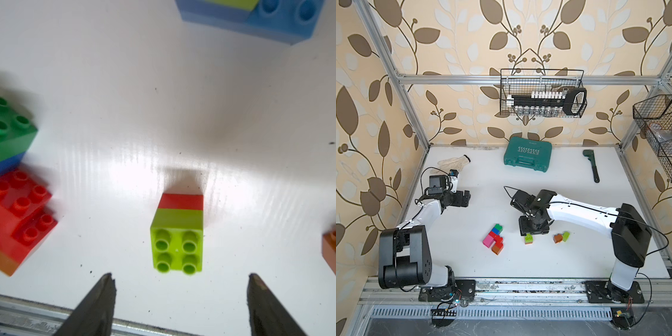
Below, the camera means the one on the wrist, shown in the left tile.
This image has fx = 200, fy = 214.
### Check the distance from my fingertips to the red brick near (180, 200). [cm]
5.8 cm

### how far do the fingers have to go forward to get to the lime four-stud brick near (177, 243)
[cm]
2.9 cm

